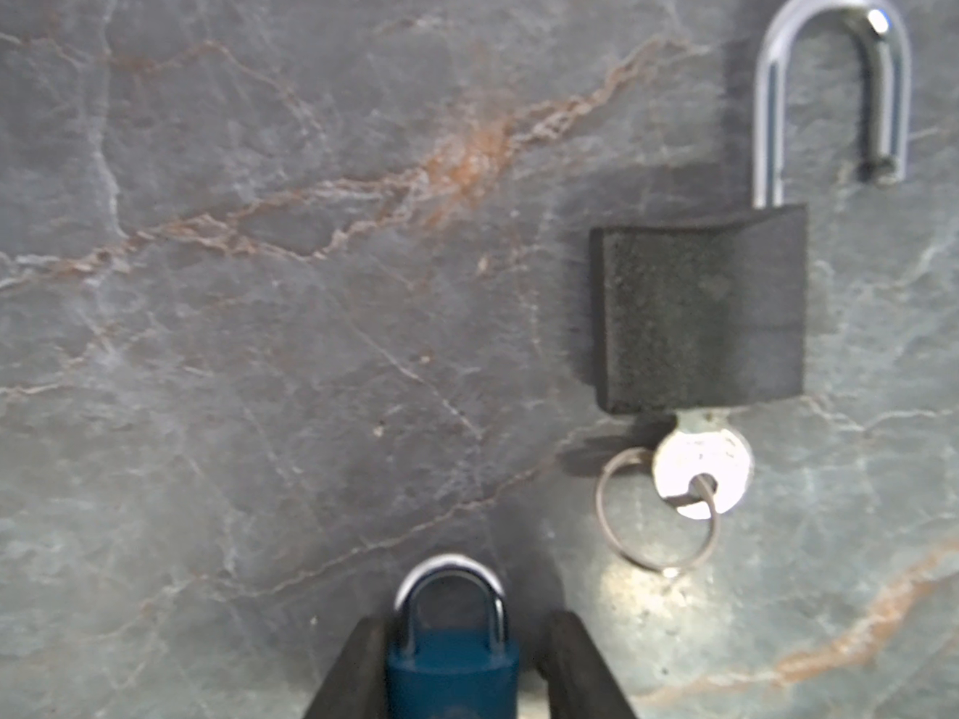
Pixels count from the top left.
If a reach ended at the blue padlock @ (451, 670) instead of the black padlock @ (698, 286), which way must the arm go to fix it, right or left?
Right.
Suppose the black padlock @ (698, 286) was accidentally set down in the blue padlock @ (451, 670)'s spot. To return it, should it go left or right in this view?
Right.
